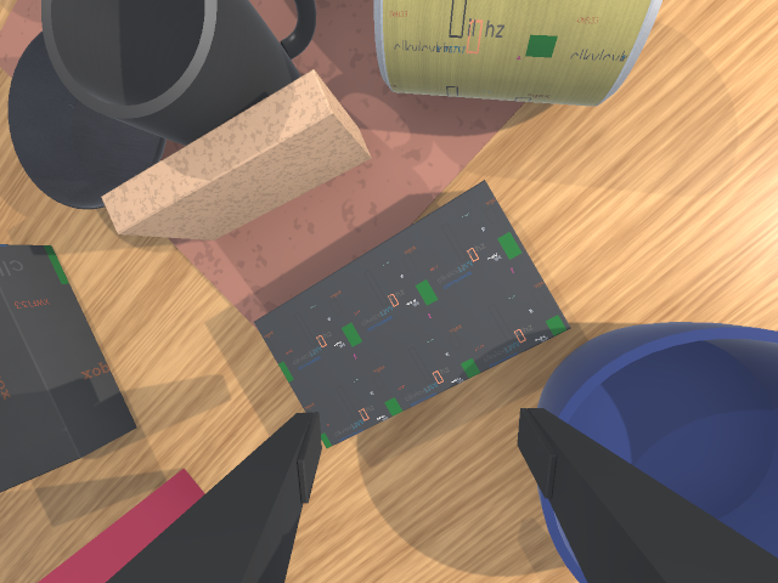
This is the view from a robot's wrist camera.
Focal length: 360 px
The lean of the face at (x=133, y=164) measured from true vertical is 90 degrees.
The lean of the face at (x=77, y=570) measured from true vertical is 0 degrees.
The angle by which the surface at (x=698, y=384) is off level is 0 degrees.
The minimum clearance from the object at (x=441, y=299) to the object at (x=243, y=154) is 5.2 centimetres.
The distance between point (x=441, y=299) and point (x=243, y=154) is 12.1 centimetres.
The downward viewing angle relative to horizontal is 78 degrees.
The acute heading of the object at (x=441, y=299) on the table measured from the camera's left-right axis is 31 degrees.
